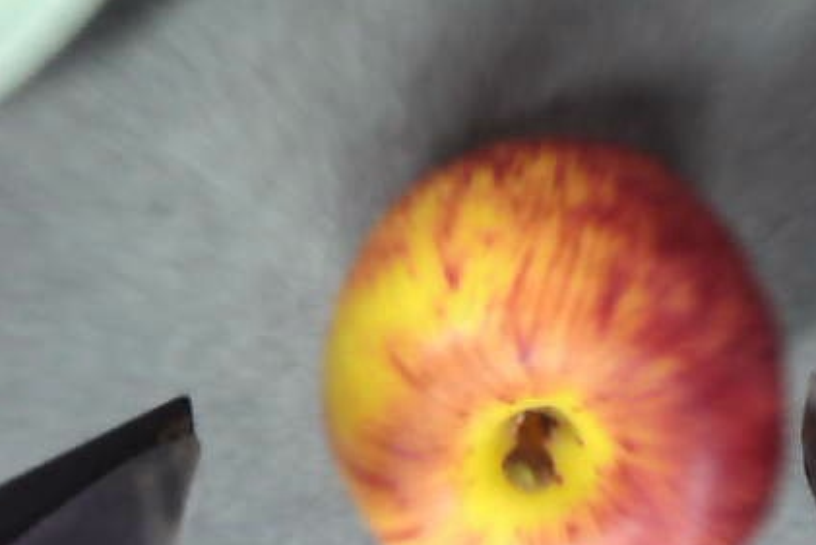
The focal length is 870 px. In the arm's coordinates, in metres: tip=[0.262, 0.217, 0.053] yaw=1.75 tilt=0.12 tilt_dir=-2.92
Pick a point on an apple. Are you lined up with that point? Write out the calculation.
Apple: pixel (553, 388)
Where the gripper would land: (508, 424)
Offset right in the image: about 0.006 m
Offset up in the image: about 0.014 m
Image right, in the arm's axes = (cos(yaw), sin(yaw)) = (cos(1.75), sin(1.75)) = (-0.178, 0.984)
Image up, in the arm's axes = (-sin(yaw), cos(yaw)) = (-0.984, -0.178)
Move = offset right * image right + offset up * image up = 0.006 * (-0.178, 0.984) + 0.014 * (-0.984, -0.178) = (-0.015, 0.003) m
Goal = tip + move = (0.262, 0.217) + (-0.015, 0.003) = (0.247, 0.220) m
Length of the move = sqrt((-0.015)^2 + 0.003^2) = 0.015 m
Lined up (within 0.02 m)? 0.015 < 0.02, so yes
